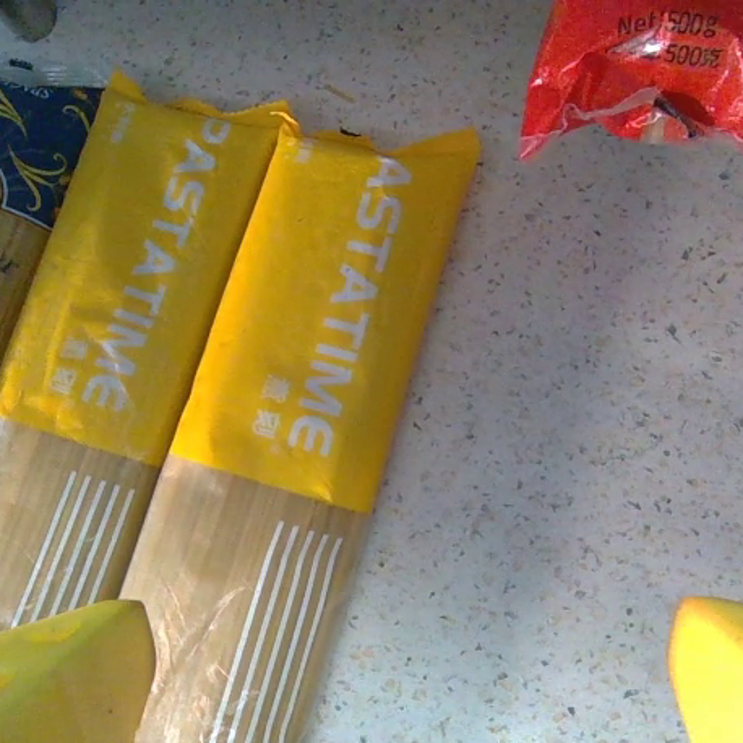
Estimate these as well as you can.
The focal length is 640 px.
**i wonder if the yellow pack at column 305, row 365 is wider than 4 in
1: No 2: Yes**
1

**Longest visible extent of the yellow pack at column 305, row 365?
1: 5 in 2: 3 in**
1

